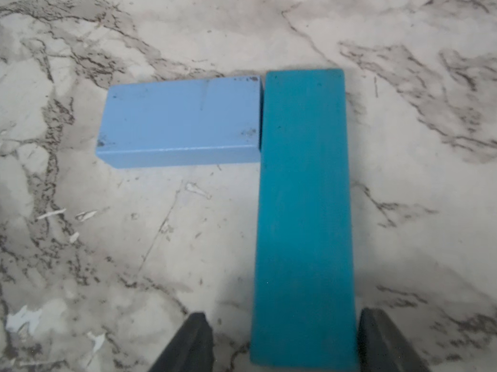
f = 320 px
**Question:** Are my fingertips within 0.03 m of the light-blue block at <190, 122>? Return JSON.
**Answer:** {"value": false}

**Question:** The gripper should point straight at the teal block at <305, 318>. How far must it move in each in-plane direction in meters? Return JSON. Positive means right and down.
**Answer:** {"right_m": 0.007, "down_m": -0.009}

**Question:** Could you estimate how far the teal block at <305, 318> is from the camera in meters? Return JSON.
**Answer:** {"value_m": 0.089}

